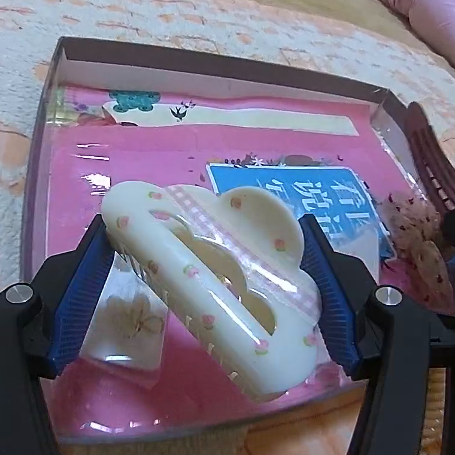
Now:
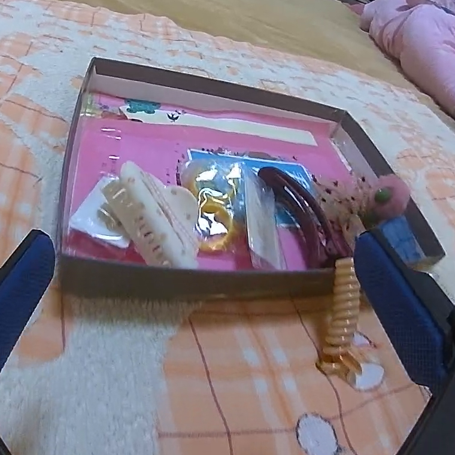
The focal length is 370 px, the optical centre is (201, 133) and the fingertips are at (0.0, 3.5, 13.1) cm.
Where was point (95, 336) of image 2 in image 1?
out of view
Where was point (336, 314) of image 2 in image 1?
[430, 406]
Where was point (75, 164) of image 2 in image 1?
[43, 213]
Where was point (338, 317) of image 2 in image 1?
[431, 408]
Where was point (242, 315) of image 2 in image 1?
[313, 419]
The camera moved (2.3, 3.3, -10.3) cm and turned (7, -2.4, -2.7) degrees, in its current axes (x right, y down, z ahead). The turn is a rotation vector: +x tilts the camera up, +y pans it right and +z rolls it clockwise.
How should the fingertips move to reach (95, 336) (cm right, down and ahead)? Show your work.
Match in image 1: out of view, so can't triangulate
Depth by eye ~ 17.0 cm
Right of the camera ~ -5.7 cm
Down from the camera ~ 10.8 cm
From the fingertips = (right, down, depth) - fingertips = (-5.7, 10.8, 17.0) - (0.0, 3.5, 13.1) = (-5.7, 7.3, 3.9) cm
Would closing now pinch that exact spot? no
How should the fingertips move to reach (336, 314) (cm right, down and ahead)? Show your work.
Match in image 1: (430, 406)
Lens distortion: too large to triangulate
Depth by eye ~ 19.3 cm
Right of the camera ~ 8.1 cm
Down from the camera ~ 10.9 cm
From the fingertips = (right, down, depth) - fingertips = (8.1, 10.9, 19.3) - (0.0, 3.5, 13.1) = (8.1, 7.4, 6.2) cm
Would closing now pinch that exact spot? no
